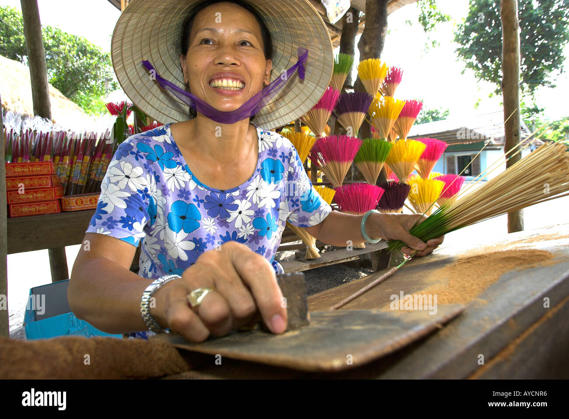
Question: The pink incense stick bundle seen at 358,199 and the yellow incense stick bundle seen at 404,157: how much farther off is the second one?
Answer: 0.206 m.

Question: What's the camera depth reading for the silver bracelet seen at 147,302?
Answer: 0.547 m.

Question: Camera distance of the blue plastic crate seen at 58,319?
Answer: 1.119 m.

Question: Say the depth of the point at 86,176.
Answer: 1.240 m.

